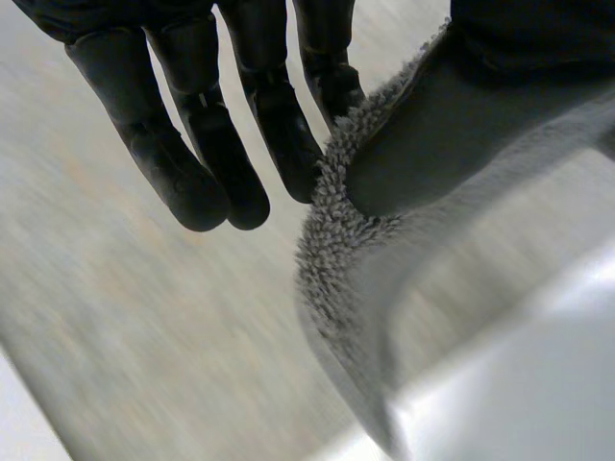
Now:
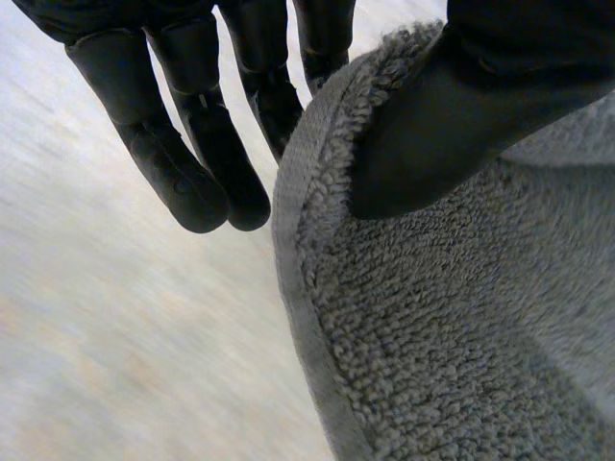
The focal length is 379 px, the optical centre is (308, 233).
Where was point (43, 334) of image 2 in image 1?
[103, 192]
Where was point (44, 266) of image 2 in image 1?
[102, 130]
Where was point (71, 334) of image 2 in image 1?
[127, 194]
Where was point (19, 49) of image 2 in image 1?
out of view
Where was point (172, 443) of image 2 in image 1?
[213, 296]
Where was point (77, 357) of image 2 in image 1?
[132, 215]
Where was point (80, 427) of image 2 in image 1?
[136, 273]
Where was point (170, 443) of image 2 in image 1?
[211, 296]
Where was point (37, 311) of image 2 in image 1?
[98, 171]
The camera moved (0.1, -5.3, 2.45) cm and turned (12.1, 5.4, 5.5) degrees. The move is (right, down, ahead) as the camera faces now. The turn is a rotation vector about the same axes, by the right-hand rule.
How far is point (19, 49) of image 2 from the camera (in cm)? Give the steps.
Same point in image 1: out of view, so can't triangulate
Estimated depth ≈ 63.2 cm
